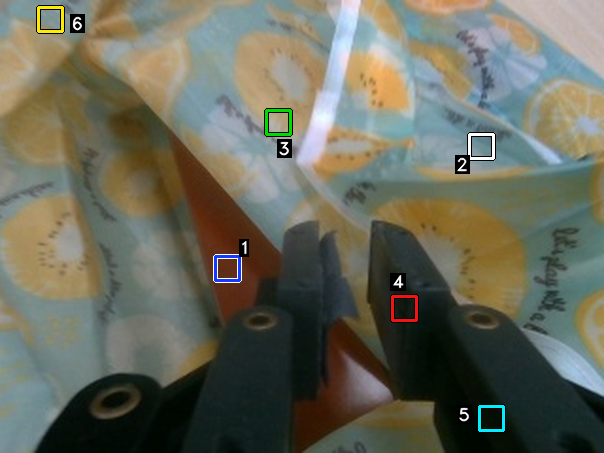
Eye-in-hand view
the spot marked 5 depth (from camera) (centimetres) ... 5
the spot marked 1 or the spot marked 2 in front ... spot marked 1
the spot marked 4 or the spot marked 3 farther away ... spot marked 3
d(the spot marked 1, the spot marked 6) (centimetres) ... 13
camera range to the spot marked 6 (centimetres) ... 17
